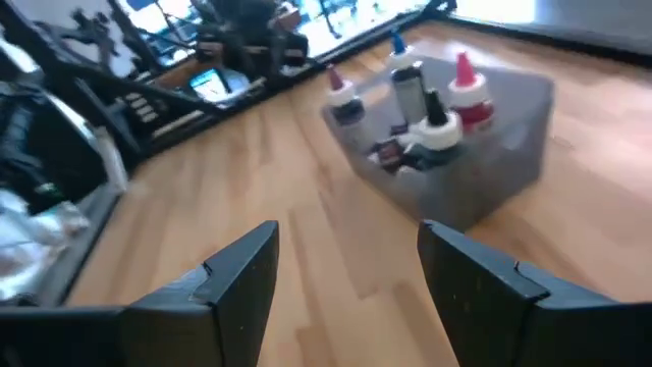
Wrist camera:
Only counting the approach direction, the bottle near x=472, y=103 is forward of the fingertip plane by 172 mm.
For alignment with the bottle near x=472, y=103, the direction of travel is right.
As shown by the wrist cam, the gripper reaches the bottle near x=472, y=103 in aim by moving up.
